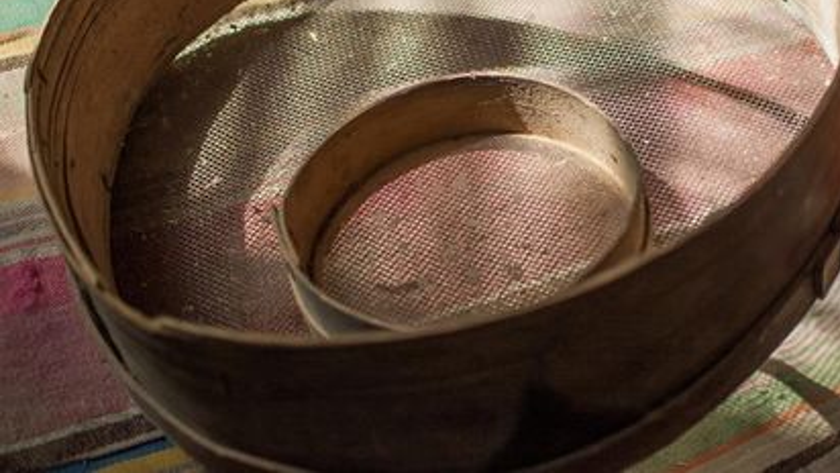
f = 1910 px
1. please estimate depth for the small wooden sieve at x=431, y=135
112.2 cm.
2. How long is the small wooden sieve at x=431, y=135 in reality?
20.0 cm.
